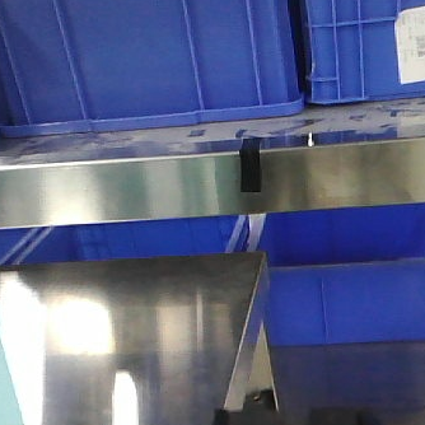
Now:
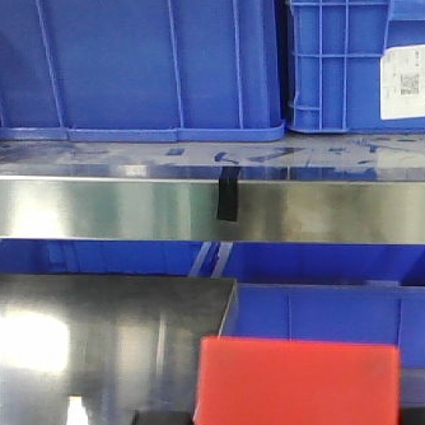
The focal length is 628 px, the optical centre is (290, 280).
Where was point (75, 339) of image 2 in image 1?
[114, 317]
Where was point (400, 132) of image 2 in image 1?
[420, 96]
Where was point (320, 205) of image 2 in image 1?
[342, 168]
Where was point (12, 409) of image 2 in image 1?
[56, 384]
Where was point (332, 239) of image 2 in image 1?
[358, 203]
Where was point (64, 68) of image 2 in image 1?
[83, 60]
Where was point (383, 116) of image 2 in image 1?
[402, 80]
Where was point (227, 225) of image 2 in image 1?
[251, 197]
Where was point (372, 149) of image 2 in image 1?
[393, 113]
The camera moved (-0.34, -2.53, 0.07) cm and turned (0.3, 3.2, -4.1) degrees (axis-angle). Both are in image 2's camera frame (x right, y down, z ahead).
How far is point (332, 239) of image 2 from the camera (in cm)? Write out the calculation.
Match in image 1: (358, 203)
Lens distortion: small
With the camera's turn undone = (358, 203) rotated by (-0.3, -3.2, 4.1) degrees = (328, 210)
Parallax in y = 210 − 239 = -29 px
Pixels from centre = 210 − 280 = -70 px
Depth = (focal length × move down − pixels from centre × move ahead) / parallax = (628 × (-2.53) − (-70) × 0.07) / (-29) = (-1588.84 − (-4.9)) / (-29) = -1583.94 / (-29) = 54.6 cm
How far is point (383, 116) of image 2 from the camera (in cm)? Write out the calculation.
Match in image 1: (402, 80)
Lens distortion: small
With the camera's turn undone = (402, 80) rotated by (-0.3, -3.2, 4.1) degrees = (380, 93)
Parallax in y = 93 − 116 = -23 px
Pixels from centre = 93 − 280 = -187 px
Depth = (focal length × move down − pixels from centre × move ahead) / parallax = (628 × (-2.53) − (-187) × 0.07) / (-23) = (-1588.84 − (-13.09)) / (-23) = -1575.75 / (-23) = 68.5 cm
